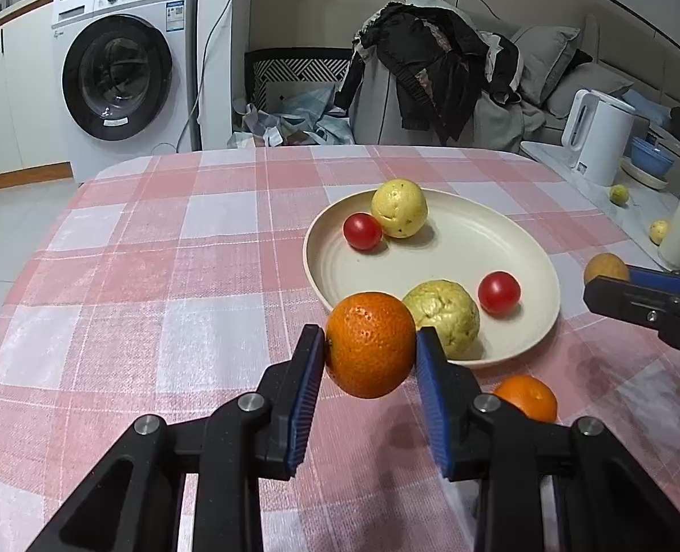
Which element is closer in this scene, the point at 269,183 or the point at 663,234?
the point at 269,183

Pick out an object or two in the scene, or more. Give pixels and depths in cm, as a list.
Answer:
- cream plate [493,235]: 29.7 cm
- white kettle [599,138]: 63.0 cm
- washing machine [122,75]: 103.8 cm

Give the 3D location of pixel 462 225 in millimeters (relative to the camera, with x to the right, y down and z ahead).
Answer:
(114, -47, 313)

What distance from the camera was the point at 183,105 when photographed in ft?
3.468

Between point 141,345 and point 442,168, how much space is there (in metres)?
0.391

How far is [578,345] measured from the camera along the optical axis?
21.8 cm

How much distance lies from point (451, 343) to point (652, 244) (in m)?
0.656

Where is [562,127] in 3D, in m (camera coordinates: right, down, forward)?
(0.905, -0.595, 1.136)

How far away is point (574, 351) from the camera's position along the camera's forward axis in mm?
214

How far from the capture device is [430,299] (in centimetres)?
18.5

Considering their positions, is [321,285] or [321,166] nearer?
[321,285]

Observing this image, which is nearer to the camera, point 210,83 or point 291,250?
point 291,250

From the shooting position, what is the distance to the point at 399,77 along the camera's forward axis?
88.2 cm

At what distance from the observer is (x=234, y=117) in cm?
119.2

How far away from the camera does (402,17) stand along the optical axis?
2.858 ft

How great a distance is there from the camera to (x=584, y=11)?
4.237ft

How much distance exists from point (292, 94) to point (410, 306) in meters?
1.693

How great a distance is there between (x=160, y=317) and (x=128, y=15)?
1.195m
